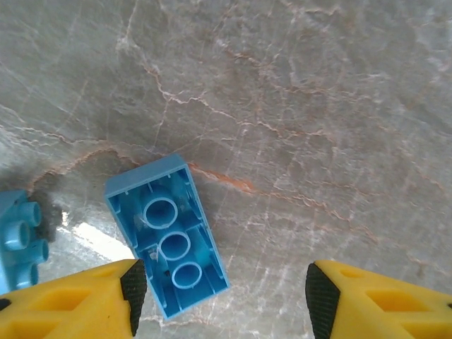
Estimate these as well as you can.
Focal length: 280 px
**From end to end, how long is the light blue plastic brick at pixel (152, 199), in cm?**
6.4 centimeters

**Not the length, the width: how wide is the light blue plastic brick at pixel (152, 199), in cm?**
3.2 centimeters

**If I'm looking through this camera, how far away is the light blue plastic brick at pixel (152, 199), in cm?**
10.3 centimeters

